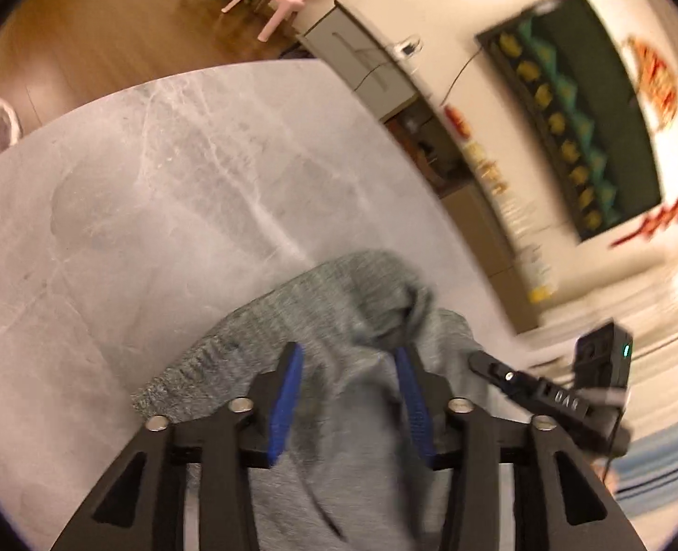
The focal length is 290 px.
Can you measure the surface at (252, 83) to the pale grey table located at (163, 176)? 16.4 cm.
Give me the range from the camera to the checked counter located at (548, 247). Checked counter not found.
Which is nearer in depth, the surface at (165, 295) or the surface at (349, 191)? The surface at (165, 295).
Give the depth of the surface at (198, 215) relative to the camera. 15.9 cm.
